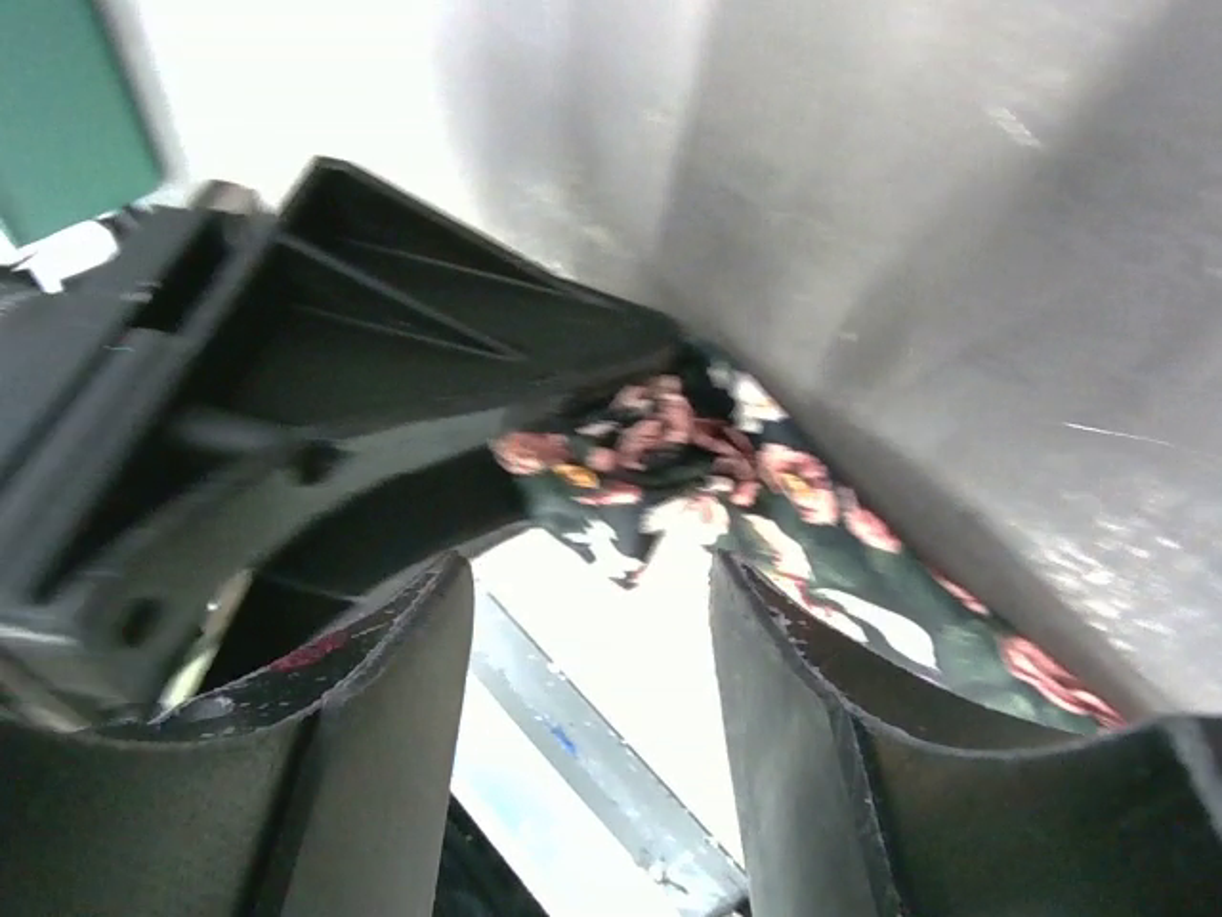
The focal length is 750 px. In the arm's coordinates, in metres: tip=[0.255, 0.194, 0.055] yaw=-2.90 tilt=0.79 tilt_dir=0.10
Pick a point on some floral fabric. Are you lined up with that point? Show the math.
Floral fabric: pixel (690, 453)
Spot straight below the gripper: (644, 525)
Gap right in the picture ≈ -0.002 m
Gap up in the picture ≈ 0.009 m
Picture right, in the arm's axes = (cos(yaw), sin(yaw)) = (cos(-2.90), sin(-2.90)) = (-0.971, -0.239)
Picture up, in the arm's axes = (-sin(yaw), cos(yaw)) = (0.239, -0.971)
Move = gap right · picture right + gap up · picture up = -0.002 · (-0.971, -0.239) + 0.009 · (0.239, -0.971) = (0.004, -0.008) m
Goal = tip + move = (0.255, 0.194) + (0.004, -0.008) = (0.259, 0.186) m
Length of the move = √(0.004² + (-0.008)²) = 0.009 m
Lined up (within 0.02 m)? 0.009 < 0.02, so yes
